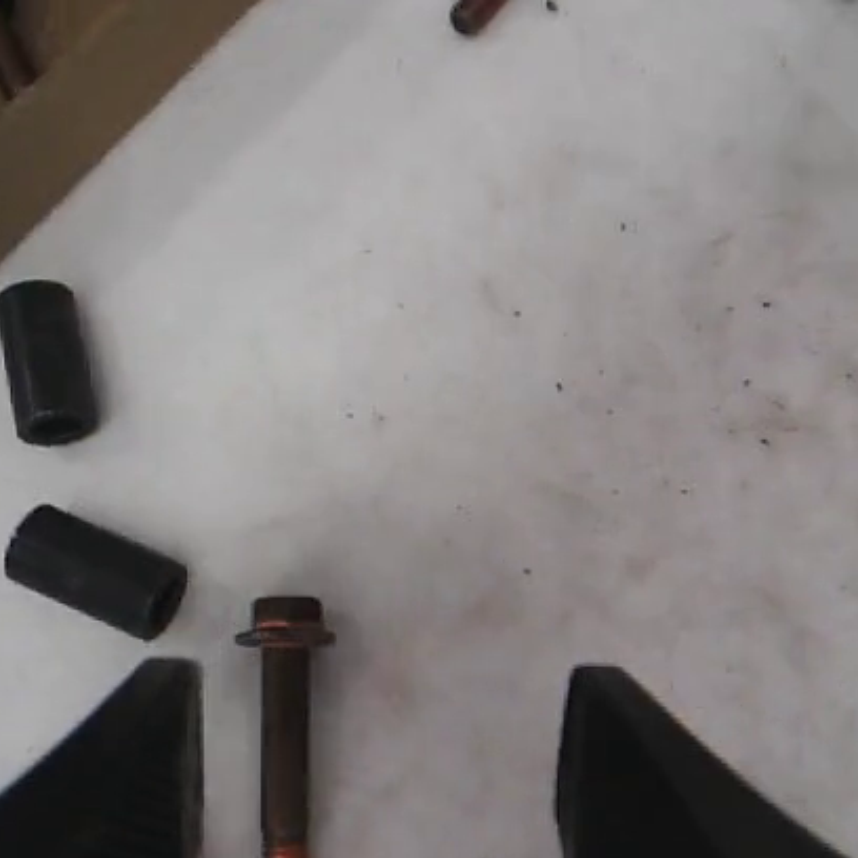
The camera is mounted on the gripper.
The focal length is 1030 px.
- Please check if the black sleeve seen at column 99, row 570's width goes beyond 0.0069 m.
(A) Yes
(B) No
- (A)
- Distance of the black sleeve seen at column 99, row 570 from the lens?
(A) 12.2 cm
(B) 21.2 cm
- (B)
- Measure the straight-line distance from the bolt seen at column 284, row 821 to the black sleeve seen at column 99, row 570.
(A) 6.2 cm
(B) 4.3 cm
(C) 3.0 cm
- (A)
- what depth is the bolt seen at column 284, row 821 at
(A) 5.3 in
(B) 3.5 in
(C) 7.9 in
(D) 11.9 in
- (C)
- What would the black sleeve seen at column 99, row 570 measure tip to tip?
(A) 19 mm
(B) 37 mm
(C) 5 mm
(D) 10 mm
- (B)
